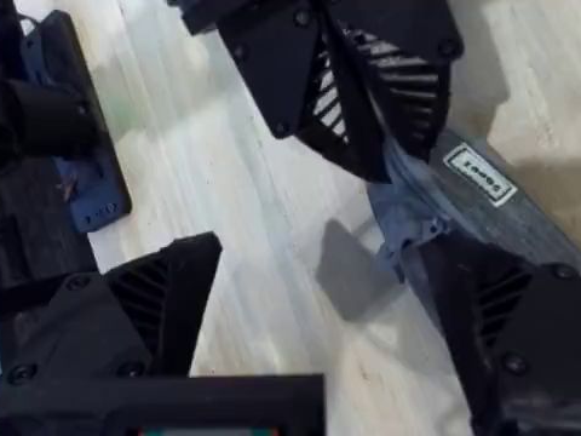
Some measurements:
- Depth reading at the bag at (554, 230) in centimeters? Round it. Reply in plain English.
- Looking through the camera, the bag at (554, 230) is about 21 centimeters away.
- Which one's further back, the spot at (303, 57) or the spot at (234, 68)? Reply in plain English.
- Looking at the spot at (303, 57) and the spot at (234, 68), the one further back is the spot at (234, 68).
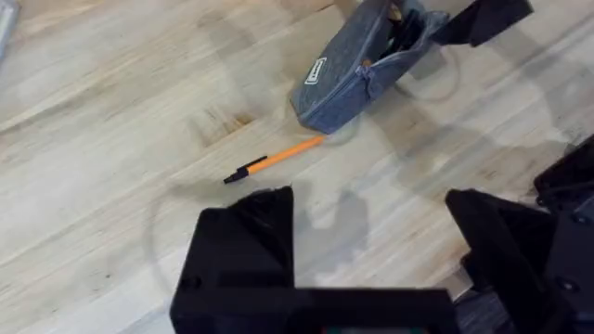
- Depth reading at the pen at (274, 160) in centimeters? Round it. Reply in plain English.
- Looking through the camera, the pen at (274, 160) is about 45 centimeters away.
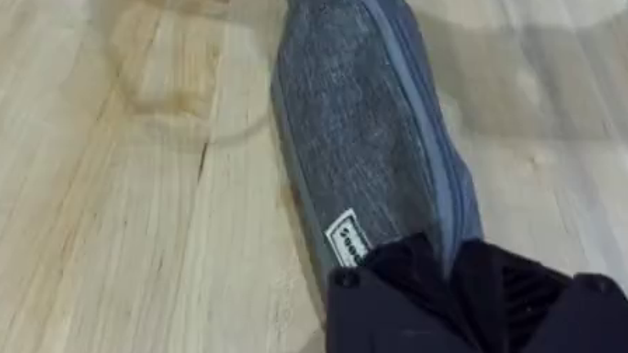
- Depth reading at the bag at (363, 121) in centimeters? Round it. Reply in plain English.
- Looking through the camera, the bag at (363, 121) is about 23 centimeters away.
